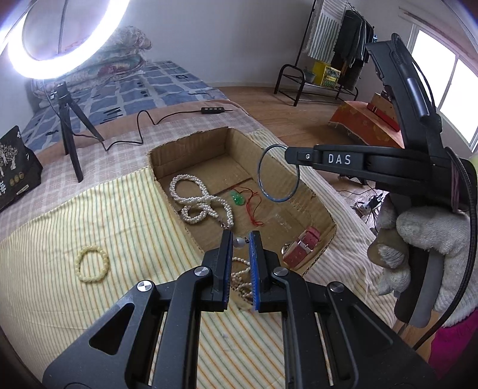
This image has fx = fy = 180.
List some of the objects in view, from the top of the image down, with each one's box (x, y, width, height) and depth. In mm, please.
1. yellow box: [312, 61, 29, 27]; 1642 mm
2. cardboard box: [370, 93, 28, 32]; 1211 mm
3. cardboard box: [149, 128, 187, 146]; 356 mm
4. green jade pendant: [230, 190, 15, 16]; 299 mm
5. red leather strap: [283, 227, 37, 41]; 201 mm

